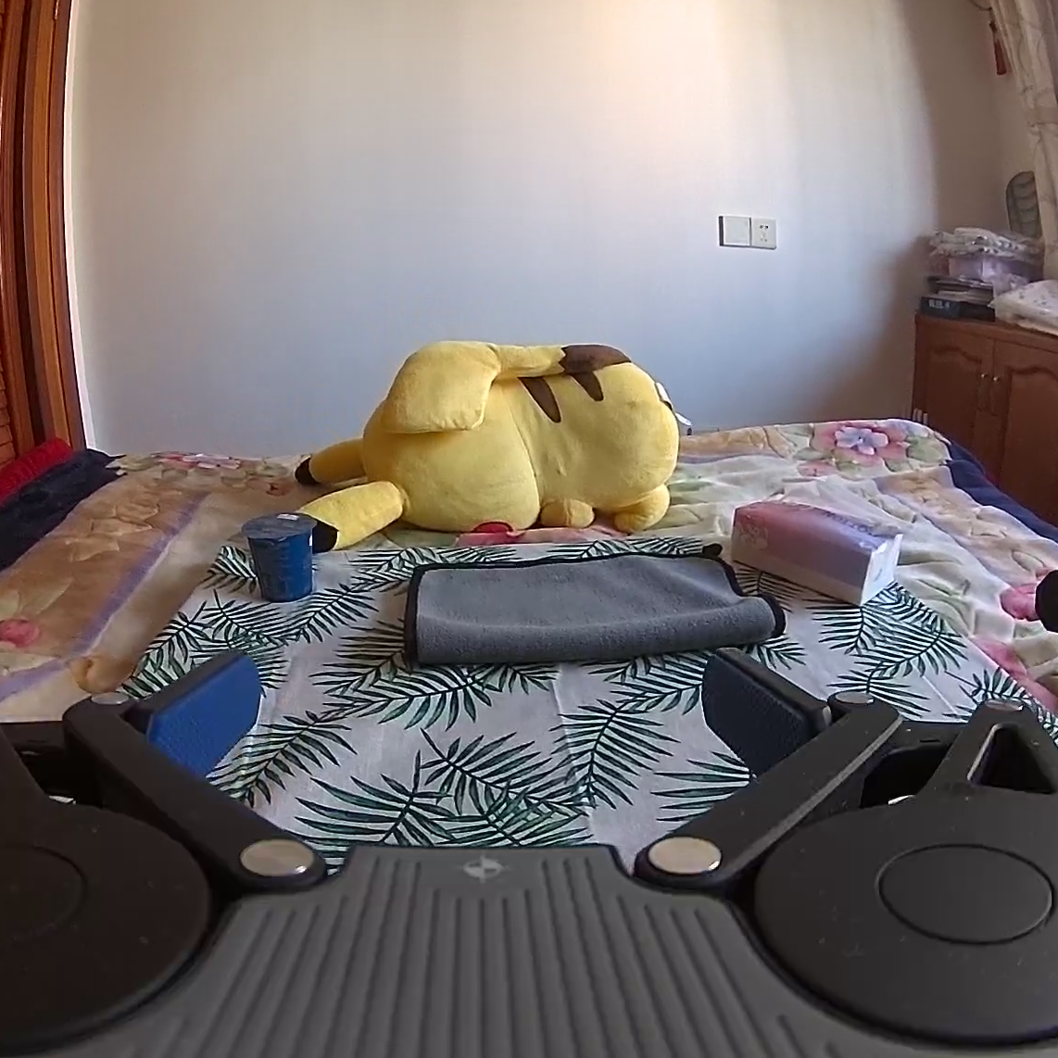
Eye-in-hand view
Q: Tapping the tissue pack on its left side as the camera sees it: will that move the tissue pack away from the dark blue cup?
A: Yes
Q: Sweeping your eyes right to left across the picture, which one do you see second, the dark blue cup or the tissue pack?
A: The dark blue cup
